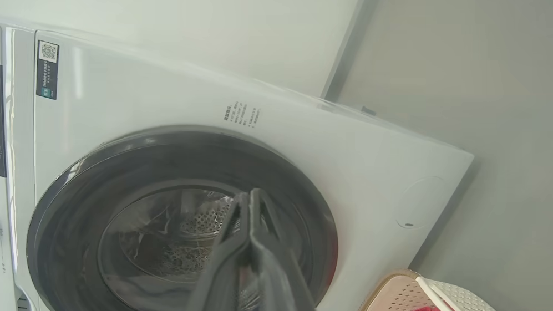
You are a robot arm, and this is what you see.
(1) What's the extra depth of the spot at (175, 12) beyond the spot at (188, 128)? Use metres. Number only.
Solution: 0.418
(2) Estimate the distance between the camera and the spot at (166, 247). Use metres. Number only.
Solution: 0.479
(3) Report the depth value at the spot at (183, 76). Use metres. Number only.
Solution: 0.309
